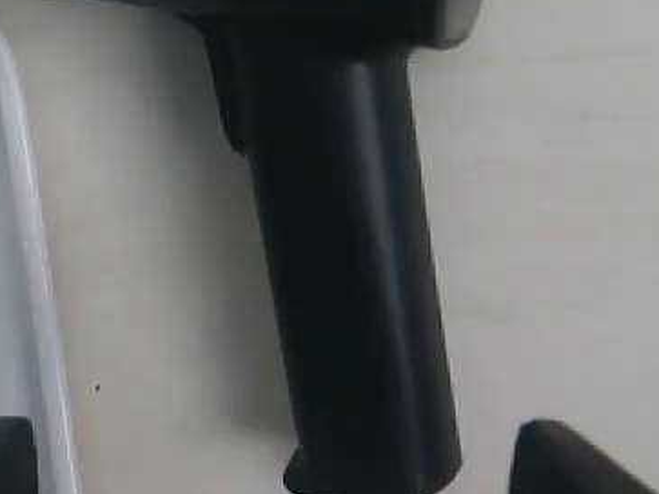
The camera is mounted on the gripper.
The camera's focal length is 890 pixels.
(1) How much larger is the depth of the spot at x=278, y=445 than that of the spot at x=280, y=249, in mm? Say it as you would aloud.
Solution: forty-three millimetres
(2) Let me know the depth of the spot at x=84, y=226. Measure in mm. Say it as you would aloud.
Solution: two hundred fifty-one millimetres
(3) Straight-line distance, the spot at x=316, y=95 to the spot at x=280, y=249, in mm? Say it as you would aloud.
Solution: thirty-five millimetres
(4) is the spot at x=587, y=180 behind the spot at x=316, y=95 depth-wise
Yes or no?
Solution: yes
